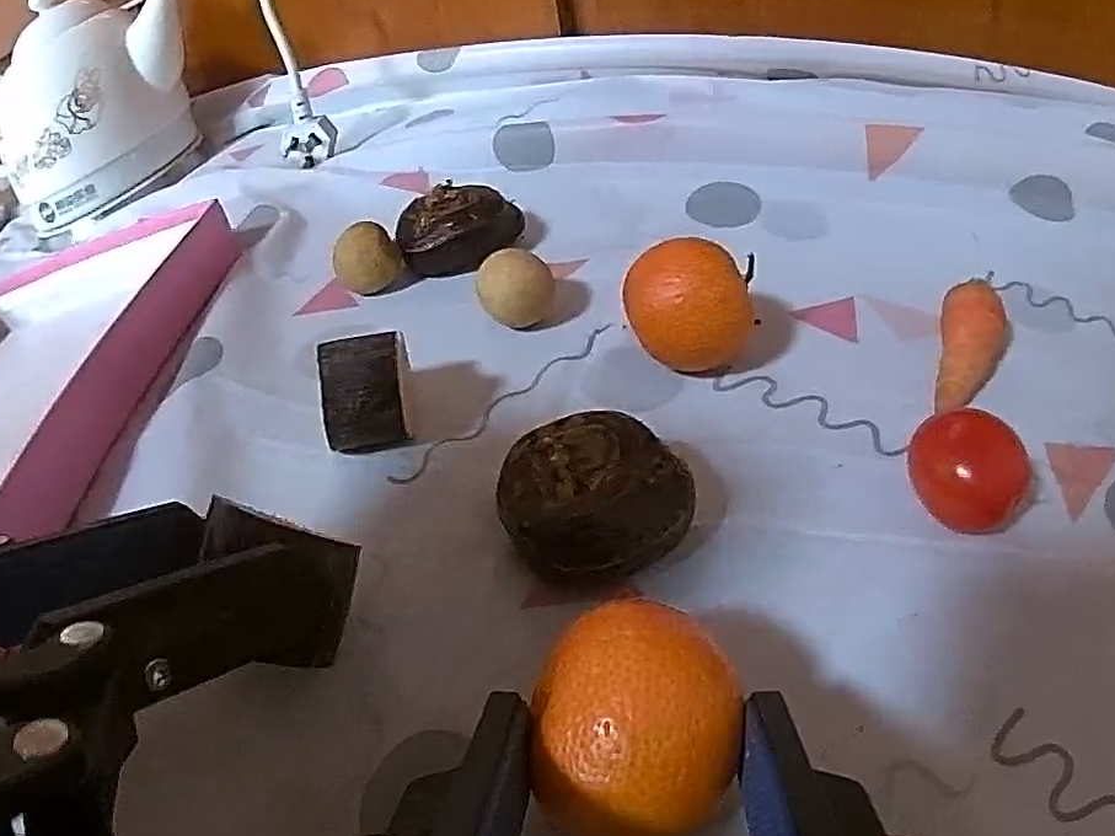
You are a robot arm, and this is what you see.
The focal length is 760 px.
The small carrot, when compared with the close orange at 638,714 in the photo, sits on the right.
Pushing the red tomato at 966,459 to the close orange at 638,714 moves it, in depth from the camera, closer
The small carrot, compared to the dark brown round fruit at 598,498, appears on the right side in the image.
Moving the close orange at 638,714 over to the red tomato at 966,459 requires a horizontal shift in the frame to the right.
